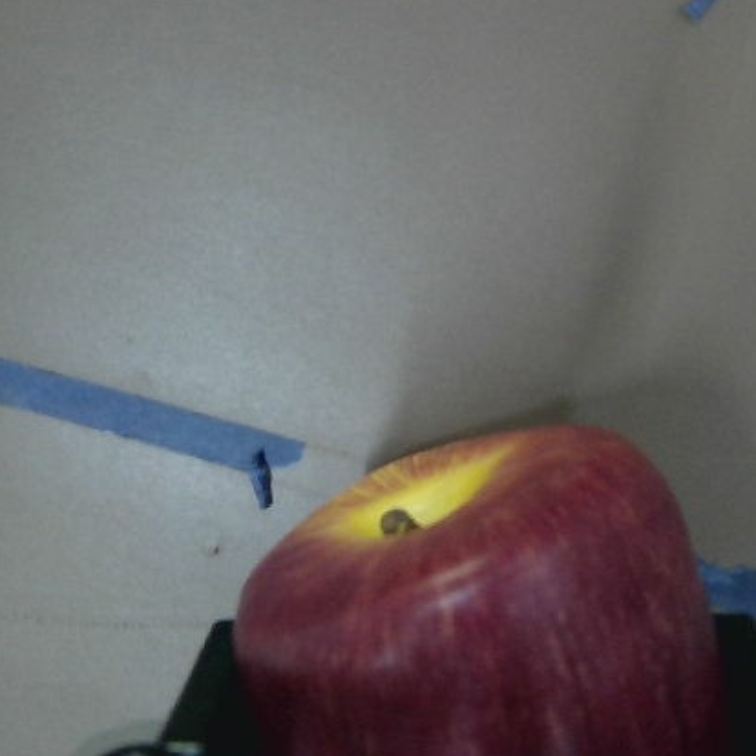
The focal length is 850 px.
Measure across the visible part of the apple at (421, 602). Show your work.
Real size ~ 6.8 cm
Edges: (240, 602), (705, 602)
Size in pixels = 705 - 240 = 465 px
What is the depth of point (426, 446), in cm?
16.9
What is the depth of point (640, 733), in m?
0.105
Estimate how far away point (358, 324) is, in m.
0.166
